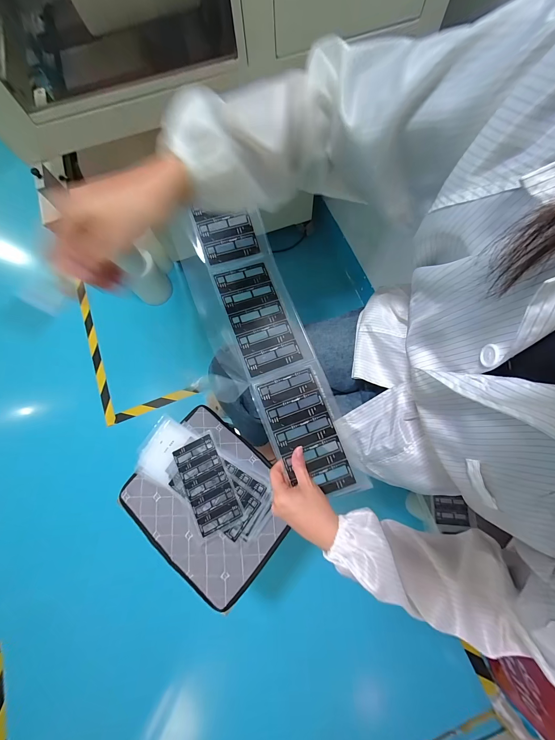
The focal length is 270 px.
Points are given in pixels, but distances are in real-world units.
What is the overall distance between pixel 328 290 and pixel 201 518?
0.928 meters

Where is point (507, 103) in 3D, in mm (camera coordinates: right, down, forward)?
(155, -179, 179)

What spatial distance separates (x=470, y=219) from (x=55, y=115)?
1.683 feet

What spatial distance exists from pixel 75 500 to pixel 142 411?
1.358 meters

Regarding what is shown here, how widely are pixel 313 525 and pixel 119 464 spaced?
7.176 ft

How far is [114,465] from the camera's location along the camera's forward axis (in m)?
2.070

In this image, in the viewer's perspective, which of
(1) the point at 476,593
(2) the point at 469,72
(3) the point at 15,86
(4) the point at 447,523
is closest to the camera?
(2) the point at 469,72

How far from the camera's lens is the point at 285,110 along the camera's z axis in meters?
0.273

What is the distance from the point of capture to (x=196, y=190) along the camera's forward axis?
254 millimetres

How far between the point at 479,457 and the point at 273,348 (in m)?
0.288

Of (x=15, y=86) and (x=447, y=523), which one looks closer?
(x=15, y=86)

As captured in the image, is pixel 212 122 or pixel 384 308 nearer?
pixel 212 122

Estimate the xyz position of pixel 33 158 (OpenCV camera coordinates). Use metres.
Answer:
(-0.347, -0.302, 0.390)

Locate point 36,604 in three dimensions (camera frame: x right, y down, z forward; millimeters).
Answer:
(-1363, 1335, 1595)

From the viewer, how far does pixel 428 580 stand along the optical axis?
1.040ft

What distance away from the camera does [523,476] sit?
21.8cm

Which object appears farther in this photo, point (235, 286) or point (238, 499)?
point (238, 499)

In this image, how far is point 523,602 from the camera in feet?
0.865

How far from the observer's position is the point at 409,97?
0.221 m

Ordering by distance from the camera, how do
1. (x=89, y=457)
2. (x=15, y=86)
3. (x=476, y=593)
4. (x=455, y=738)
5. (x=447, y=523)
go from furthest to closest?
(x=89, y=457)
(x=455, y=738)
(x=447, y=523)
(x=15, y=86)
(x=476, y=593)

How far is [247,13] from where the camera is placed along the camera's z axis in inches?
14.37

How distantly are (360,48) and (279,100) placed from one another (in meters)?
0.083

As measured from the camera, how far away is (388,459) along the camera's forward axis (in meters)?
0.452
